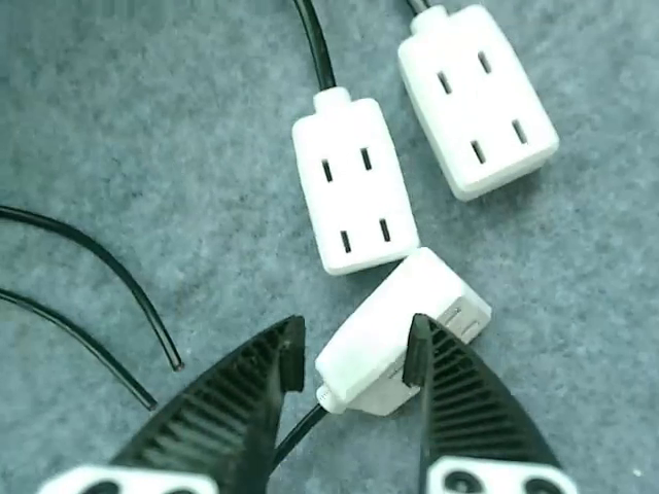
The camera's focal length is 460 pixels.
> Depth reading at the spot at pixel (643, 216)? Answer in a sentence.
It's 5.1 inches away.
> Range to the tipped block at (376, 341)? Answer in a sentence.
The depth is 4.9 inches.
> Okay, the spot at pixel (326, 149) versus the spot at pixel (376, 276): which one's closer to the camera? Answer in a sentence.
It's the spot at pixel (326, 149).
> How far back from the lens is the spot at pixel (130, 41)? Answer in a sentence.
Its depth is about 5.7 inches.
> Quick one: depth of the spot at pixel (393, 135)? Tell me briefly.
About 5.4 inches from the camera.
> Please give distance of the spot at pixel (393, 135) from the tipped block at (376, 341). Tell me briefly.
Around 2.4 inches, point to point.
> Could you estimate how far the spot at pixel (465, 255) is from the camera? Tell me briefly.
About 5.4 inches from the camera.
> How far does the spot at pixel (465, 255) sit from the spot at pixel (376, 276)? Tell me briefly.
Estimated: 1.1 inches.
